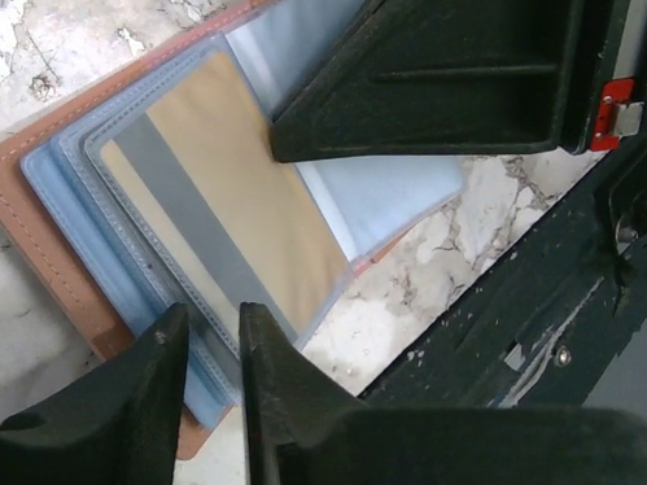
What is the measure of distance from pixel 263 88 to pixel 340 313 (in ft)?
0.29

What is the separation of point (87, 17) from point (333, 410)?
123 millimetres

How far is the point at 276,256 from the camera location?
0.587 feet

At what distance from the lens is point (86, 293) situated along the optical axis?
138 mm

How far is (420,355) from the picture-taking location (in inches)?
10.01

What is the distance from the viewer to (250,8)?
17.9 cm

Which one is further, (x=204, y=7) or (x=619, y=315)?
(x=619, y=315)

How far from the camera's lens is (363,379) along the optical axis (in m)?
0.23

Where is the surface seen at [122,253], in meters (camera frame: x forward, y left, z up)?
(0.141, 0.052, -0.003)

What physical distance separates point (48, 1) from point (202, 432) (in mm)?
127

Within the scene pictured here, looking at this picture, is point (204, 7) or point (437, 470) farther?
point (204, 7)

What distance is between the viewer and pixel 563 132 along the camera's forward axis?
164 mm

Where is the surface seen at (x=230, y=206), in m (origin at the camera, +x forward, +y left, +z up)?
(0.165, 0.028, 0.011)

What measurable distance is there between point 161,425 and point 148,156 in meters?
0.07

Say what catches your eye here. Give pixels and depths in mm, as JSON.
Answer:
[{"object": "gold credit card", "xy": [231, 205], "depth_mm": 165}]

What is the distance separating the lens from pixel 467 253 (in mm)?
276

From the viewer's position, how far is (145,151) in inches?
5.67

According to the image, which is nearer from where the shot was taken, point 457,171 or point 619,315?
point 457,171
